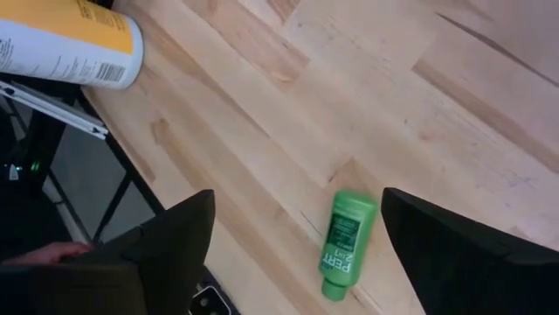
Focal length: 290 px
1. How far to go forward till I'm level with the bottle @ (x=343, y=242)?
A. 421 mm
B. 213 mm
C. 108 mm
C
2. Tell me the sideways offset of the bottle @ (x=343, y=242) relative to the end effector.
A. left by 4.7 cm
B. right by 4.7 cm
B
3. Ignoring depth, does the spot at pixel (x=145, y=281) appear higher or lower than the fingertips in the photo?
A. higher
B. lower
B
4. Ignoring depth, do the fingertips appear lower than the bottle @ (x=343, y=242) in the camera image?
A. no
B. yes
A
